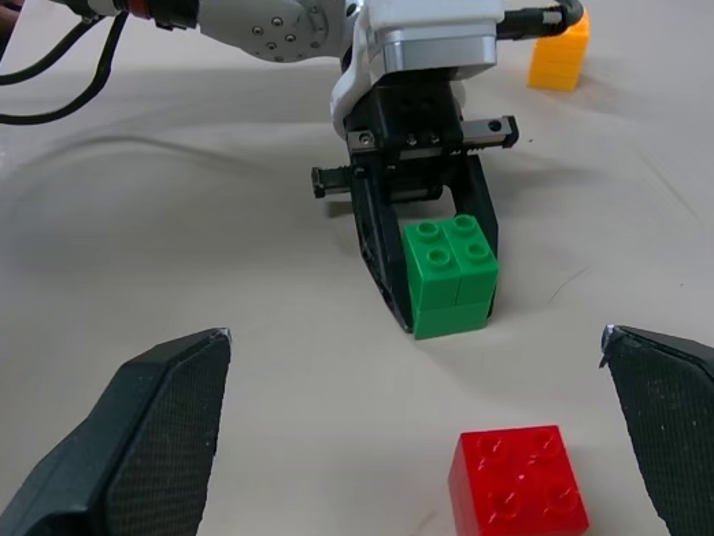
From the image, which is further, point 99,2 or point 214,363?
point 99,2

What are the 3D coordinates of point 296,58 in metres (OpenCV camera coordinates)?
(-0.030, -0.104, 0.275)

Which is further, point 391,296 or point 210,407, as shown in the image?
point 391,296

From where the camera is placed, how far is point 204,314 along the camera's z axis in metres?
0.236

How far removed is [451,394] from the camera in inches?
8.15

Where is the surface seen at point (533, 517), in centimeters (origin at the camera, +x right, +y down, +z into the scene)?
(4.7, 6.6, 14.1)

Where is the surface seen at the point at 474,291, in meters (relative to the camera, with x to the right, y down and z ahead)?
(0.045, 0.009, 0.206)

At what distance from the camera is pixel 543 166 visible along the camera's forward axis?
300 millimetres

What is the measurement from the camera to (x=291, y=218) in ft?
0.906

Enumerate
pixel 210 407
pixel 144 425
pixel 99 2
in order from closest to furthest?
pixel 144 425
pixel 210 407
pixel 99 2

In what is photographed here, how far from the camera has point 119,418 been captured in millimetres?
65

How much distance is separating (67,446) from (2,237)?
26.0 cm

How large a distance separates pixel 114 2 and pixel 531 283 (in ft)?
0.749

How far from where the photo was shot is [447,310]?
0.212m

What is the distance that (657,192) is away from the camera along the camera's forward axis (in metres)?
0.284

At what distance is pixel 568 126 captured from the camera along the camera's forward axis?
0.327m

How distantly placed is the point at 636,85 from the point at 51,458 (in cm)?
39.4

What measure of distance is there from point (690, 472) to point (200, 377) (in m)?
0.073

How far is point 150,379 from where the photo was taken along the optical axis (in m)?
0.072

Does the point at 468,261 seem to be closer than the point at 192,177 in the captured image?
Yes

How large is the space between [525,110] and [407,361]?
200 mm

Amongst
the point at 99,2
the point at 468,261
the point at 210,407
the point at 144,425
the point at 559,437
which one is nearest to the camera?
the point at 144,425

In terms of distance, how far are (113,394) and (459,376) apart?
162 millimetres
